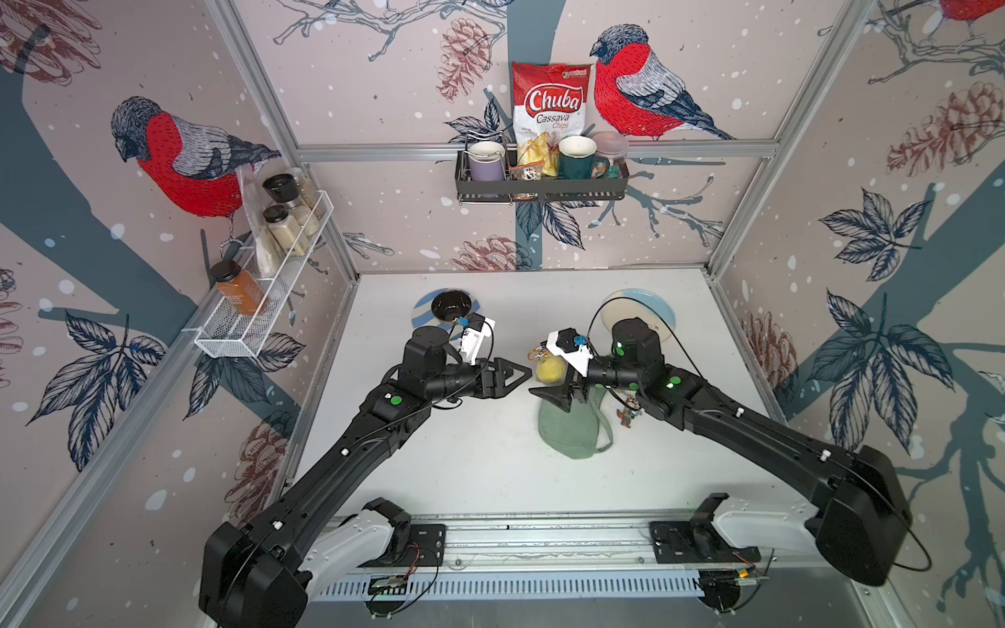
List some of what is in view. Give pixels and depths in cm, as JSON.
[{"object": "black bowl", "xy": [446, 301], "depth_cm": 107.6}]
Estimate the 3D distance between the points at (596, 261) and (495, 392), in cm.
76.7
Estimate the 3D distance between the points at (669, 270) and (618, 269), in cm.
16.0
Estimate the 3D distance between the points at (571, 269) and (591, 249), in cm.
9.4
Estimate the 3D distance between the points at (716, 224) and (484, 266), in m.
0.746
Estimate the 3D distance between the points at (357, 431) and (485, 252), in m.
0.812
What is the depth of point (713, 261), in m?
1.248
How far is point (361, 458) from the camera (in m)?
0.485
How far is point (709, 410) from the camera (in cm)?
53.0
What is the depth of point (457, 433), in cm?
89.6
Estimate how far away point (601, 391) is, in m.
0.943
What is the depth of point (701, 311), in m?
1.135
